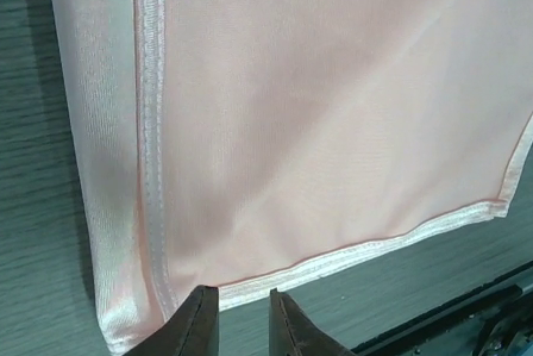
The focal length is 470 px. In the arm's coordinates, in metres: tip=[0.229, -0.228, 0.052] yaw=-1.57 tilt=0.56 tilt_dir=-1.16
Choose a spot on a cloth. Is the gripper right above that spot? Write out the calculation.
Cloth: pixel (289, 117)
Spot straight below the gripper: (192, 236)
Offset right in the image: about 0.041 m
Offset up in the image: about 0.039 m
Image right, in the arm's axes = (cos(yaw), sin(yaw)) = (cos(-1.57), sin(-1.57)) = (0.001, -1.000)
Image up, in the arm's axes = (-sin(yaw), cos(yaw)) = (1.000, 0.001)
Move = offset right * image right + offset up * image up = 0.041 * (0.001, -1.000) + 0.039 * (1.000, 0.001) = (0.039, -0.041) m
Target = tip + move = (0.229, -0.228) + (0.039, -0.041) = (0.268, -0.269) m
Length of the move = sqrt(0.039^2 + (-0.041)^2) = 0.057 m
Lined up (within 0.02 m)? 0.057 >= 0.02, so no
